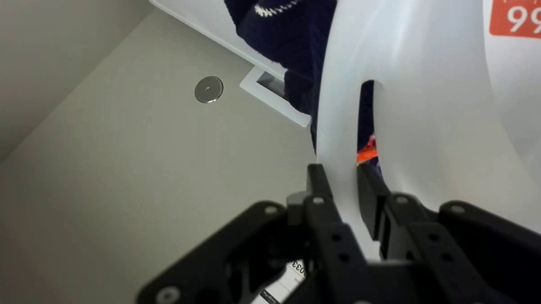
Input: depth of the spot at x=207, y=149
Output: Approx. 104 cm
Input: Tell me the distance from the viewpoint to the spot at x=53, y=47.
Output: Approx. 108 cm
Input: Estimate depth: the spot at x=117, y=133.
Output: Approx. 112 cm
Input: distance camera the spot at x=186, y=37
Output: Approx. 121 cm
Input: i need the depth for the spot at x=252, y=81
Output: Approx. 109 cm
